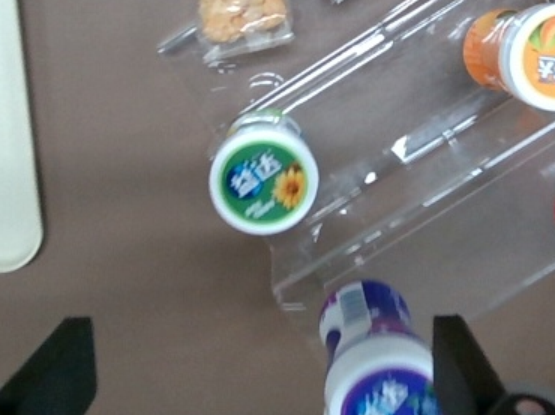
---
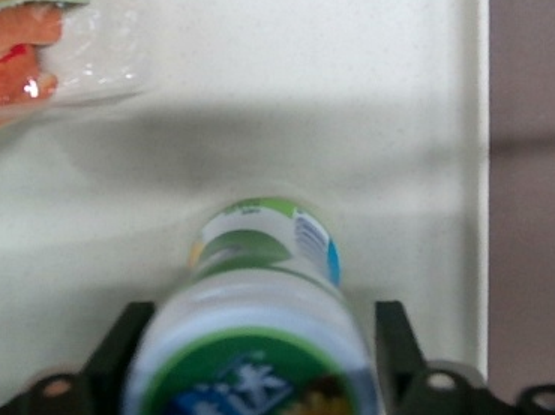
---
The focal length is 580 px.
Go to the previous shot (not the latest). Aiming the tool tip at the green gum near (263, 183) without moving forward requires 0.5 inches left and 0.2 inches up.
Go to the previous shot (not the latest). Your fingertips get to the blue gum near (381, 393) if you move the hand 1.7 inches right, 2.9 inches down and 3.3 inches forward.
